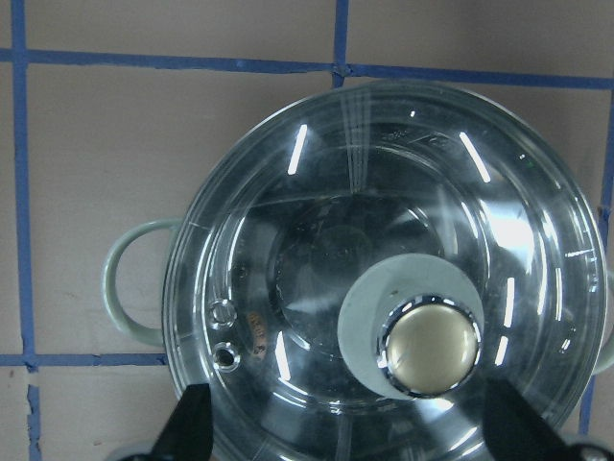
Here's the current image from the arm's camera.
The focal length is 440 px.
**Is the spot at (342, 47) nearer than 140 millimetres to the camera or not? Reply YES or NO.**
NO

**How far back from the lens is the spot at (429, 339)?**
181 millimetres

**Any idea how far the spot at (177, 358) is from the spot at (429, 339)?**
132 millimetres

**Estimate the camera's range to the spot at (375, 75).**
356 millimetres

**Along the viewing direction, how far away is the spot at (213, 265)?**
246 millimetres

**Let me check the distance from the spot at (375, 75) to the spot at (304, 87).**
58 millimetres

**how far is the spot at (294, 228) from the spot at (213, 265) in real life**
84 millimetres

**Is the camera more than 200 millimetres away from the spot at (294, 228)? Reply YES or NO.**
YES

